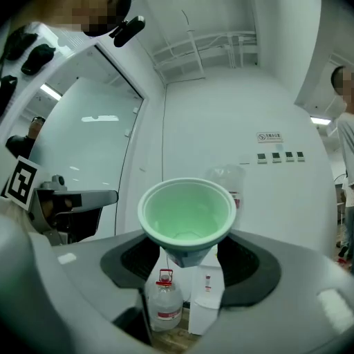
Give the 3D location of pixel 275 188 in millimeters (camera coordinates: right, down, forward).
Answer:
(805, 99, 640)

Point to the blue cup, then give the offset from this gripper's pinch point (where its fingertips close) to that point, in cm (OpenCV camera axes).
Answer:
(186, 210), offset (0.4, -1.9, -0.9)

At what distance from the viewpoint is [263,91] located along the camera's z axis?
0.860 m

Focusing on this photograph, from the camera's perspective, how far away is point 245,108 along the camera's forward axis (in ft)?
2.993

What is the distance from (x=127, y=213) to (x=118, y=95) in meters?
1.237

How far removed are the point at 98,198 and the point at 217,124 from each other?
1175mm

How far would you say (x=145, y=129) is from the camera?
1200mm

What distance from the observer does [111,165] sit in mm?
878

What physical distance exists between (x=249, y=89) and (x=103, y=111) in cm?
176.1

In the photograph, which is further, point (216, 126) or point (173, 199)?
point (216, 126)

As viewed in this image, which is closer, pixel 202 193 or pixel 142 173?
pixel 202 193

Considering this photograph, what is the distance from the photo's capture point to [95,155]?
75.8 centimetres

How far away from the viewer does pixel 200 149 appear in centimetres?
99.4

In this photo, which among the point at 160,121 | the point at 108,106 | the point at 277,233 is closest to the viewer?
the point at 277,233

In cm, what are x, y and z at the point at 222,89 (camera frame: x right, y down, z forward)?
(60.2, -122.9, 110.8)

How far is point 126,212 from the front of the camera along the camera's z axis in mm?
903

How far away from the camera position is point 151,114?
1.298m

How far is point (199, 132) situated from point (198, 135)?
0.048 m
